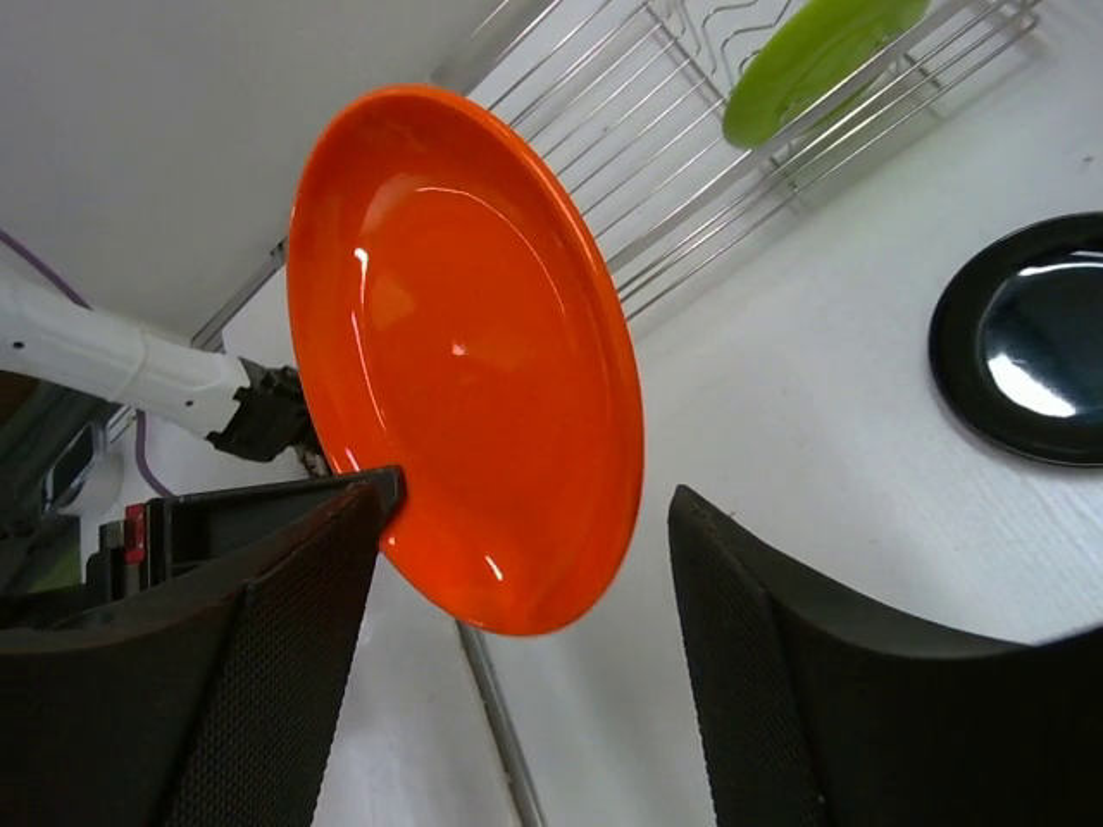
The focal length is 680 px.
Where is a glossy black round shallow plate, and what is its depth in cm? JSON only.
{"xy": [1017, 326], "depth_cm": 39.8}
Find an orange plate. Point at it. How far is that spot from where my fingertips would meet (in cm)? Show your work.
Where the fingertips would meet: pixel (523, 498), depth ≈ 14.9 cm
Orange plate: pixel (461, 331), depth ≈ 20.1 cm
Forward = object depth − fingertip depth = 20.1 − 14.9 = 5.2 cm
Right of the fingertips ≈ -2.1 cm
Down from the fingertips ≈ -4.4 cm
Total distance = √(forward² + right² + down²) = √(5.2² + (-2.1)² + (-4.4)²) = 7.1 cm
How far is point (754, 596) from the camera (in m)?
0.087
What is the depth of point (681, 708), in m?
0.451
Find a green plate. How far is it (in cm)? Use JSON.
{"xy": [833, 35], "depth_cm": 38.4}
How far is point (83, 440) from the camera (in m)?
0.999
